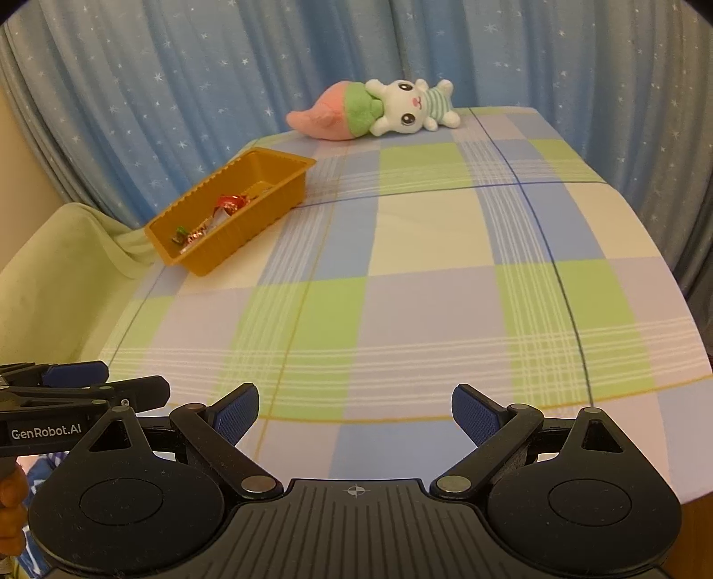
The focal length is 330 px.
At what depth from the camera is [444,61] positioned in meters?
0.678

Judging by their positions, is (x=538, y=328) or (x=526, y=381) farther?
(x=538, y=328)

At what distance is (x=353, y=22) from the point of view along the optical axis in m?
0.577

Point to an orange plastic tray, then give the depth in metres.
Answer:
(250, 227), 0.470 metres

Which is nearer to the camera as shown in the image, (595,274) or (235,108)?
(595,274)

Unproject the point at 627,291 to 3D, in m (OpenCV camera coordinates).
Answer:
(0.297, -0.019, 0.275)

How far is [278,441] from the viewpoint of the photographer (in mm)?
275

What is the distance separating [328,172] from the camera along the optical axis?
1.905ft

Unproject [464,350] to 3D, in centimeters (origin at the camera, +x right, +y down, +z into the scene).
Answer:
(9.9, 3.9, 29.1)

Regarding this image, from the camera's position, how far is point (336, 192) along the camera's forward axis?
0.525m

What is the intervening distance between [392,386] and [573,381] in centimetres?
16.3

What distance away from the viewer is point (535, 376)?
25.5cm

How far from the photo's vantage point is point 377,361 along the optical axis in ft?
1.007

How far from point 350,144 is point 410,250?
0.384m

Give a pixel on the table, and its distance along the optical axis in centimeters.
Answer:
[424, 290], 34.9 centimeters

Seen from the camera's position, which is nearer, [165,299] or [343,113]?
[165,299]

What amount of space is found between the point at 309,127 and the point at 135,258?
3.172 feet

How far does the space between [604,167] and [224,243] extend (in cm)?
105.4

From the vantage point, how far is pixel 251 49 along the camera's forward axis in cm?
66.9
